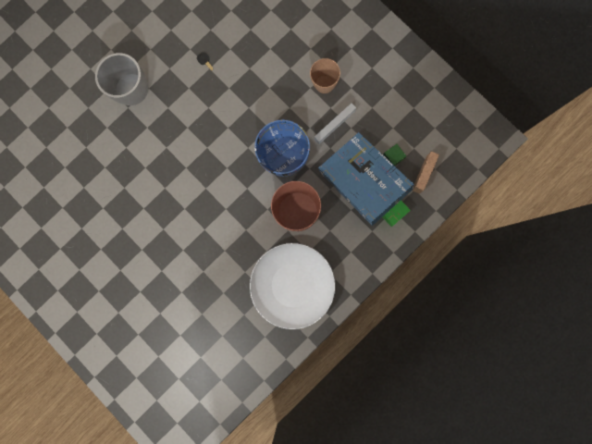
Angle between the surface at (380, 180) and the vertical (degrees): 76 degrees
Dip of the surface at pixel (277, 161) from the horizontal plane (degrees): 0 degrees
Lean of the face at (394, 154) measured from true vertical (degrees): 89 degrees
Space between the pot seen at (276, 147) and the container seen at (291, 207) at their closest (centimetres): 2 centimetres
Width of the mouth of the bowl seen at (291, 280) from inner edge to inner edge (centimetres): 16 centimetres
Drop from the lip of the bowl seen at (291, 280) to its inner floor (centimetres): 4 centimetres
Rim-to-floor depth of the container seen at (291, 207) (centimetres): 9 centimetres
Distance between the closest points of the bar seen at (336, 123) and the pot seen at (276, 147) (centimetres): 2 centimetres
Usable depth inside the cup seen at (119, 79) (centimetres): 7 centimetres
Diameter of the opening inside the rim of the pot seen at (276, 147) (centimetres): 10 centimetres
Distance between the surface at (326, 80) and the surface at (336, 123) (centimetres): 10 centimetres
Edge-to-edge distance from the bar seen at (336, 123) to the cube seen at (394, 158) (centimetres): 11 centimetres
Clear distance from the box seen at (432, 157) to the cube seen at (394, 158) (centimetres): 4 centimetres
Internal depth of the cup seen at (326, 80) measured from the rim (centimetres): 6 centimetres
